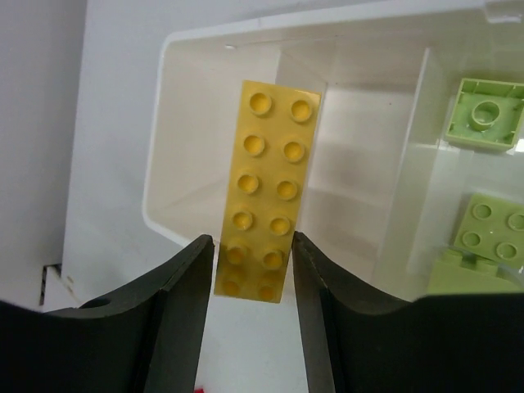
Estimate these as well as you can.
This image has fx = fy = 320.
The gripper's remaining advance to be level with the long yellow plate near [270, 148] is 0.019 m.
The gripper's remaining advance to be level with the white tray near [155, 172] is 0.093 m.
Measured left/right from the fingertips, the white tray near [155, 172] sits 0.076 m to the left.
Taken left-right from the claw, the long yellow plate near [270, 148] is located 0.008 m to the right.
